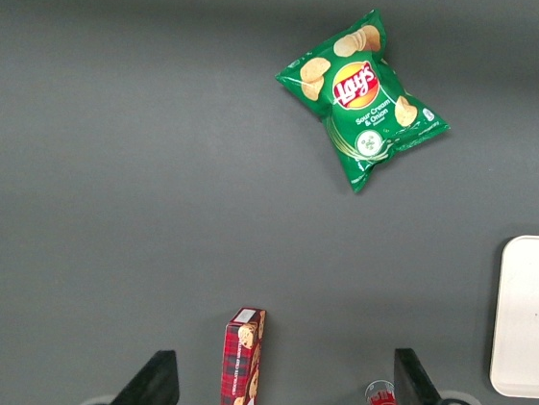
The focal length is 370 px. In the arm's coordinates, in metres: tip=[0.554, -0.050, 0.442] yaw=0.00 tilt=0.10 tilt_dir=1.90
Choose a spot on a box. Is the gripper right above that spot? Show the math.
Box: at (244, 329)
Spot straight below the gripper: (310, 243)
Gap right in the image ≈ -0.093 m
Gap up in the image ≈ -0.113 m
Image right, in the arm's axes = (cos(yaw), sin(yaw)) = (cos(0.00), sin(0.00)) = (1.000, 0.000)
Image up, in the arm's axes = (-sin(yaw), cos(yaw)) = (0.000, 1.000)
Move = gap right * image right + gap up * image up = -0.093 * (1.000, 0.000) + (-0.113) * (0.000, 1.000) = (-0.093, -0.113) m
New position = tip + move = (0.554, -0.050) + (-0.093, -0.113) = (0.461, -0.163) m
Distance to move = sqrt((-0.093)^2 + (-0.113)^2) = 0.146 m
Lined up (within 0.02 m)? 0.146 >= 0.02, so no
